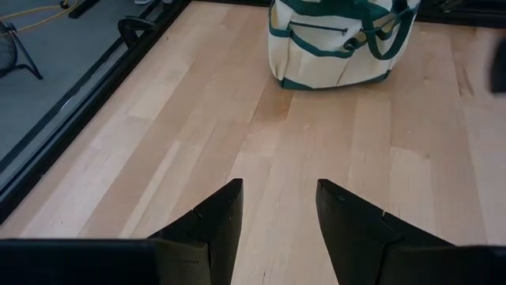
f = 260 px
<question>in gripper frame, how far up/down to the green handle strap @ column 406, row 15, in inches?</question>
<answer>It's 3.8 inches up.</answer>
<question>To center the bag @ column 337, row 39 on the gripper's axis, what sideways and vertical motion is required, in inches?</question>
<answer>Shift 3.5 inches to the right and 2.8 inches up.</answer>
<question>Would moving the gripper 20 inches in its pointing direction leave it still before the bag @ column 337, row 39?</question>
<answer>No</answer>
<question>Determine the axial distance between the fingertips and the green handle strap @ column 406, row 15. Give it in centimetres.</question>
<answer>Approximately 23.6 centimetres.</answer>
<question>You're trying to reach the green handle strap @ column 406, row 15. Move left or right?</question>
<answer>Confirmed: right.</answer>
